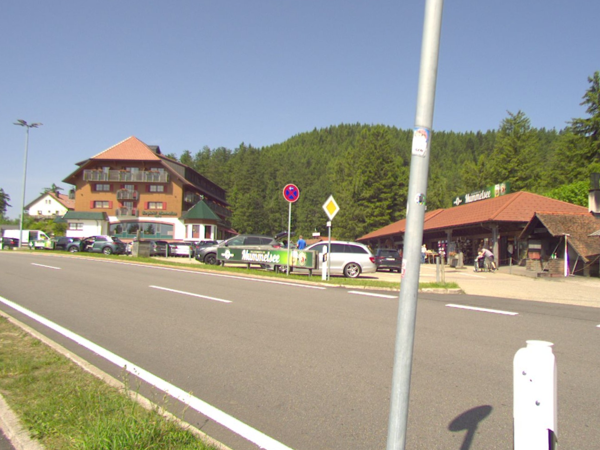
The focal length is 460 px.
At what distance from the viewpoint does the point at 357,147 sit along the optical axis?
246ft

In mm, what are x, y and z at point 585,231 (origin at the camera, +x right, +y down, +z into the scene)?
(16646, 357, 25847)

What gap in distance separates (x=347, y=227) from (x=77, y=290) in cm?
5742

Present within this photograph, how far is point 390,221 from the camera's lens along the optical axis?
74.4 metres

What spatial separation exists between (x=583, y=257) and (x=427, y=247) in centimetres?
2258

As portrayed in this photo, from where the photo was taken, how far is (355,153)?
73.5 metres

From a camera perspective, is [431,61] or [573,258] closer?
[431,61]

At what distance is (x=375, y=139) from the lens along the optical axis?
73584 millimetres

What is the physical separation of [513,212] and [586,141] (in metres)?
39.9

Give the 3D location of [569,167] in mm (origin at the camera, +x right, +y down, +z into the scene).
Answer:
(43678, -9076, 71986)

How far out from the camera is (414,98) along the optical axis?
137cm

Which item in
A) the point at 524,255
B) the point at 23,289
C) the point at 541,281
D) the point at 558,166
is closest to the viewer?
the point at 23,289

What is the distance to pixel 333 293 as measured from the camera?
11687 mm

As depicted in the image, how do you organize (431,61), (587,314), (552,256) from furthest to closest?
(552,256), (587,314), (431,61)

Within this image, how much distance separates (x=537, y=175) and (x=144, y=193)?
64249mm

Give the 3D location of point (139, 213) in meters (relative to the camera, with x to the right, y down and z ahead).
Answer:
(-27.22, -1.95, 81.56)

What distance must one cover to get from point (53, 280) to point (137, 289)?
4100mm

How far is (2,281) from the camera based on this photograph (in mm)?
14308

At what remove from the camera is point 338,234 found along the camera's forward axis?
229ft

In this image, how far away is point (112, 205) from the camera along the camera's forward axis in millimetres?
81992

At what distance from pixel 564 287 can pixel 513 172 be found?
182 feet

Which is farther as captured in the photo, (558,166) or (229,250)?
(558,166)

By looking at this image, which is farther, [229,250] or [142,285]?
[229,250]
